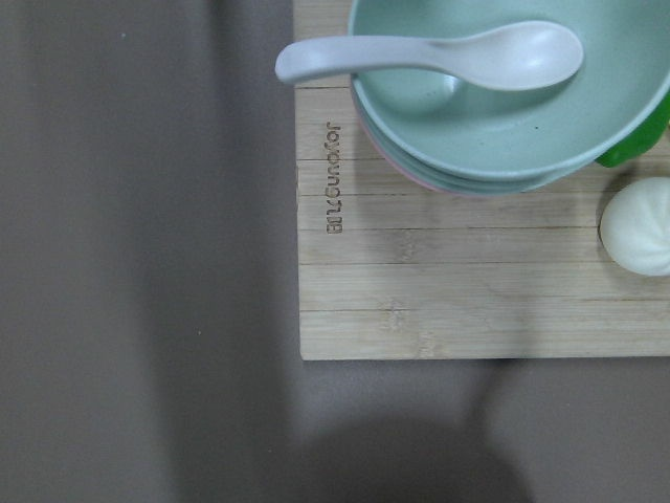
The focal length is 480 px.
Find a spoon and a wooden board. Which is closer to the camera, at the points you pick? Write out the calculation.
Spoon: at (527, 55), depth ≈ 24.2 cm
Wooden board: at (429, 275), depth ≈ 32.1 cm
Depths: 24.2 < 32.1
Closer: spoon
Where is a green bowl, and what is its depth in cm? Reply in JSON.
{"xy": [471, 131], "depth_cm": 25.5}
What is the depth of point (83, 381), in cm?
34.0
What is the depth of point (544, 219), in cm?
31.7
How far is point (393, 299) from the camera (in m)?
0.322
